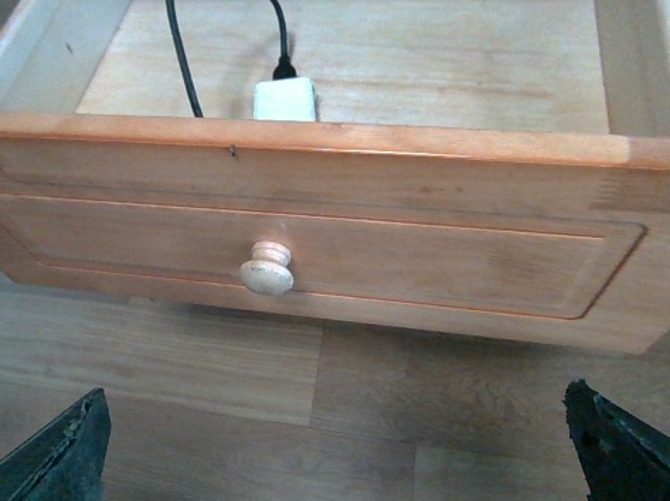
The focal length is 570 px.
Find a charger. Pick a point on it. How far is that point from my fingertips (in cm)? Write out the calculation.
Where the fingertips would meet: pixel (327, 403), depth: about 10.0 cm
Charger: pixel (286, 99), depth: about 33.8 cm
Forward = object depth - fingertip depth = 33.8 - 10.0 = 23.8 cm
Right of the fingertips: about -0.6 cm
Down from the fingertips: about -12.9 cm
Straight-line distance = sqrt(forward^2 + right^2 + down^2) = sqrt(23.8^2 + (-0.6)^2 + (-12.9)^2) = 27.1 cm
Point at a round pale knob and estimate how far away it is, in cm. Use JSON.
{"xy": [268, 271], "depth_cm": 24.9}
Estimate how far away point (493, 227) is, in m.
0.22
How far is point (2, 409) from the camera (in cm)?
62.1
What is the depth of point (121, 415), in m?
0.59
